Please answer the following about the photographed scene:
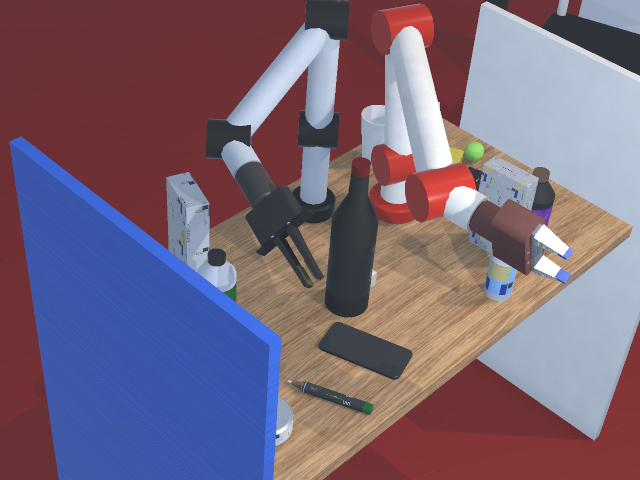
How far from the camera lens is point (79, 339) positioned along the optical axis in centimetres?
174.0

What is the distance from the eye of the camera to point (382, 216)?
2.082m

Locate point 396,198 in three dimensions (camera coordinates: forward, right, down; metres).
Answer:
(2.072, 0.143, -0.078)

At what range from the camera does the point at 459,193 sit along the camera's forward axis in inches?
65.66

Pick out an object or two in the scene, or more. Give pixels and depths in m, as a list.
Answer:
- marker (334, 396): 1.735 m
- bottle (352, 247): 1.790 m

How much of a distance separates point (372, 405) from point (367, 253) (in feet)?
0.821

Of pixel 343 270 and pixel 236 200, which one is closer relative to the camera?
pixel 343 270

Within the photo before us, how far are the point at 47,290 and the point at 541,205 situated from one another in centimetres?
87.6

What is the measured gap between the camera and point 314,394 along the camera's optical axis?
1.744 m

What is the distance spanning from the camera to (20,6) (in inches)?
162.69

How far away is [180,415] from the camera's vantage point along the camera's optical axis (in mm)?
1595

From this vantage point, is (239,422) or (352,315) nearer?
(239,422)

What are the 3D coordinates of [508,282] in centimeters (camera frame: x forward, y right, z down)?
(192.0, 32.7, 7.4)

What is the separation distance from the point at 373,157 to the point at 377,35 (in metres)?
0.241

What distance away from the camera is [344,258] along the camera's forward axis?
1808 mm

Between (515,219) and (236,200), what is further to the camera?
(236,200)

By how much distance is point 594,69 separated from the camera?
2.234 meters

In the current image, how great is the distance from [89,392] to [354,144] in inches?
76.31
